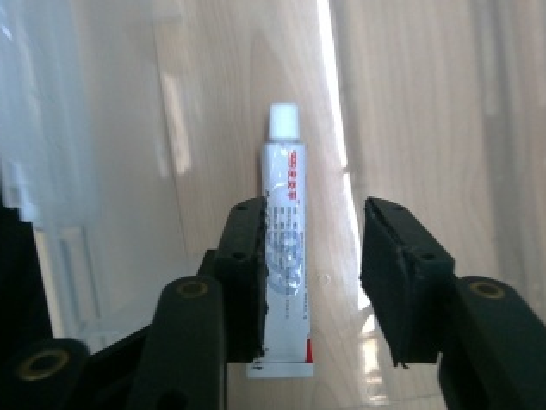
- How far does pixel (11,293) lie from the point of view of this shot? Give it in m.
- I'd estimate 0.222 m.
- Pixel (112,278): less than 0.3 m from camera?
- Yep.
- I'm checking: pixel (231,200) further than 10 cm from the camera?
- Yep.
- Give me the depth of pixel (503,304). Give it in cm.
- Estimated at 6.5 cm.
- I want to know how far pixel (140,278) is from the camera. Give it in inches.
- Looks like 7.7 in.
